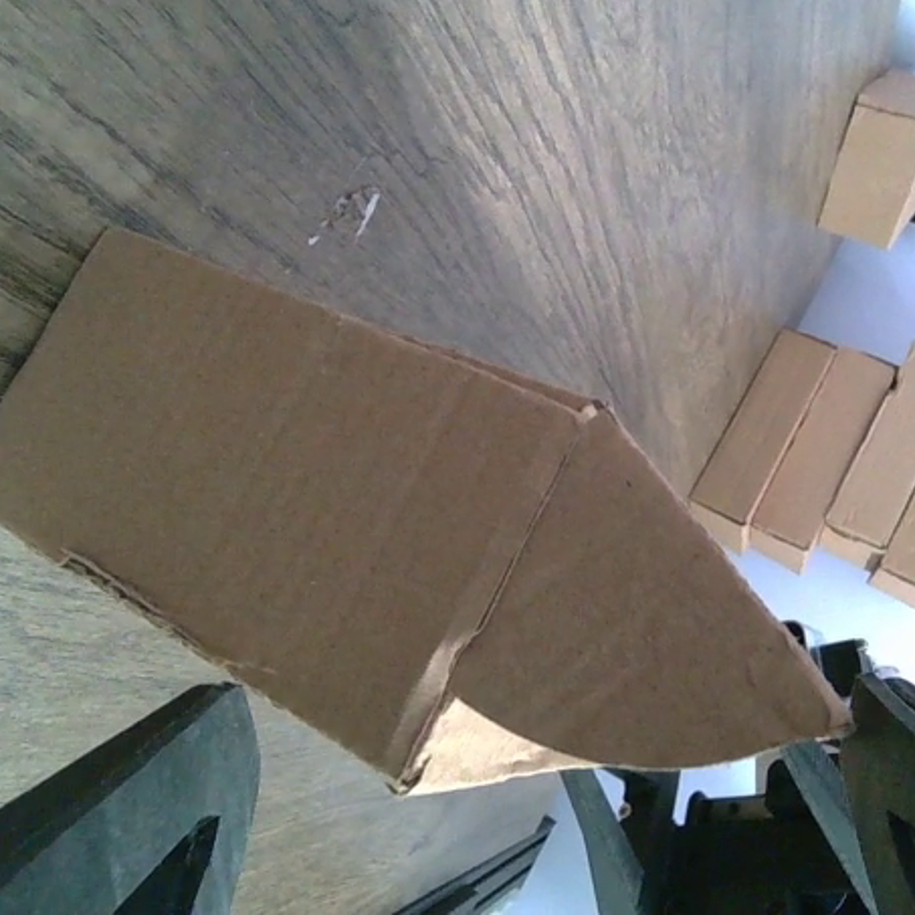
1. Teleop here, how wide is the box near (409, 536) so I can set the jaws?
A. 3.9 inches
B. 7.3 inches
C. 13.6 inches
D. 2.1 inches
D
